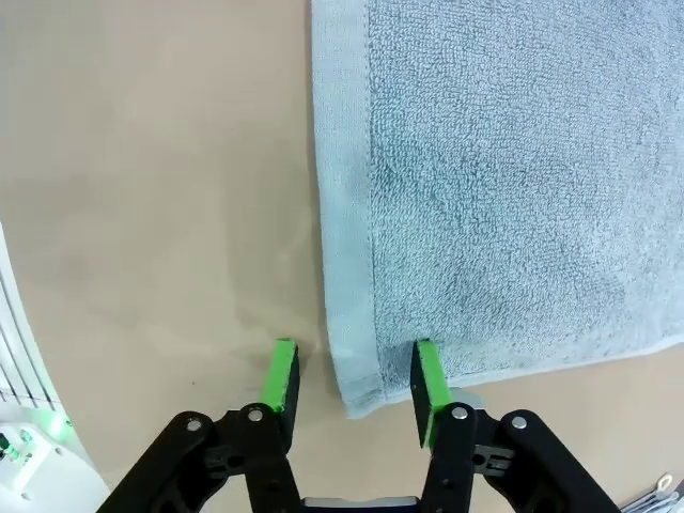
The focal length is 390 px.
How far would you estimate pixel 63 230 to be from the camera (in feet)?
0.409

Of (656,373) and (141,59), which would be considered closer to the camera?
(141,59)

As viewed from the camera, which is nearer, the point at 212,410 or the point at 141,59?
the point at 141,59

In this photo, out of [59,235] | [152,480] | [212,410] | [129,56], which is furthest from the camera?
[212,410]

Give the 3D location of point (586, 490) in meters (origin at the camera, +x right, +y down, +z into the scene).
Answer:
(0.054, 0.050, 0.064)

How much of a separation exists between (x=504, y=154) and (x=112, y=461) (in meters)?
0.249

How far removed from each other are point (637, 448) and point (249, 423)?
312 mm

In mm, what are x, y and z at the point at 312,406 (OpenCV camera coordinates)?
(-14, 63, 165)

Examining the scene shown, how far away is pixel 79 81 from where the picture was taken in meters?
0.105

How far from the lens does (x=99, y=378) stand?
0.498 ft

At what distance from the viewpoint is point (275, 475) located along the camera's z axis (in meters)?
0.077

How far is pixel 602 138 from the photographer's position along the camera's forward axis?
12.9 centimetres

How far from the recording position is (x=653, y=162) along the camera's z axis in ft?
0.440

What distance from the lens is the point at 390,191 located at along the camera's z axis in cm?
13.2

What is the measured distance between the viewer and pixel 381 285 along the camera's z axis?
14.5cm

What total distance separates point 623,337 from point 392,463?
144 millimetres

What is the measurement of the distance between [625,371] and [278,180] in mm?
219
